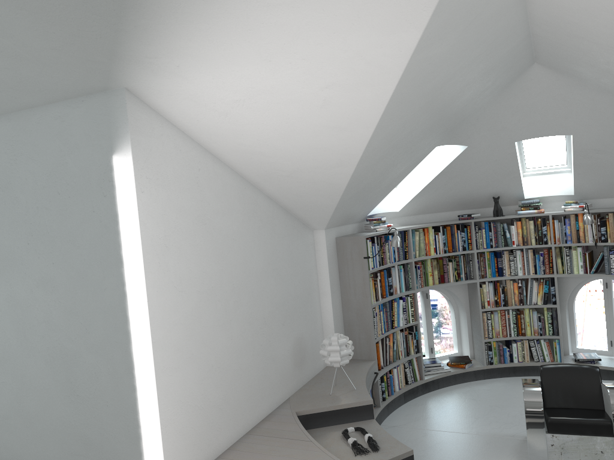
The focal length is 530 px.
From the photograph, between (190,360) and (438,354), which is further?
(438,354)

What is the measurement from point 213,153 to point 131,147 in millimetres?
865

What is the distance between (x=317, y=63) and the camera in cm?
293

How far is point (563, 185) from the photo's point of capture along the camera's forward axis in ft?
21.9

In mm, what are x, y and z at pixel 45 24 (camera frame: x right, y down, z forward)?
(-1375, -997, 2798)

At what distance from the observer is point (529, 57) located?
455 cm

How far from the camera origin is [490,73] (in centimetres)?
421

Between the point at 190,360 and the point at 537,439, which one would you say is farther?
the point at 537,439

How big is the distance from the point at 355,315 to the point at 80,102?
3.63m

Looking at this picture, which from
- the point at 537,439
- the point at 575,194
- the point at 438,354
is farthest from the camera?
the point at 438,354

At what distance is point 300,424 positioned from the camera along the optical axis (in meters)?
4.30

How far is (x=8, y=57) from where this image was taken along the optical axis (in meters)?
3.11

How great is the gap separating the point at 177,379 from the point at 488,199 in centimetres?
482

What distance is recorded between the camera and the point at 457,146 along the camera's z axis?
592 centimetres

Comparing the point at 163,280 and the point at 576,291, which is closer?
the point at 163,280

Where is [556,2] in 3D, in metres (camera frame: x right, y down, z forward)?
(1.39, -1.18, 2.97)

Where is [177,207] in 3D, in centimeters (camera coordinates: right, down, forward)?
(-90, -5, 368)

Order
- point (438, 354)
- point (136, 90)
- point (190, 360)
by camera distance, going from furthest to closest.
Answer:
point (438, 354)
point (190, 360)
point (136, 90)

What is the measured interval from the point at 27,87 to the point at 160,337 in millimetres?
1819

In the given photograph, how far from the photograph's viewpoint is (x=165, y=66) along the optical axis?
3069mm

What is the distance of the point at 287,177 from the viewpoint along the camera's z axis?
443 cm

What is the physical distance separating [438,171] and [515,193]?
1330 millimetres

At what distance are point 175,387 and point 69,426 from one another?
871mm
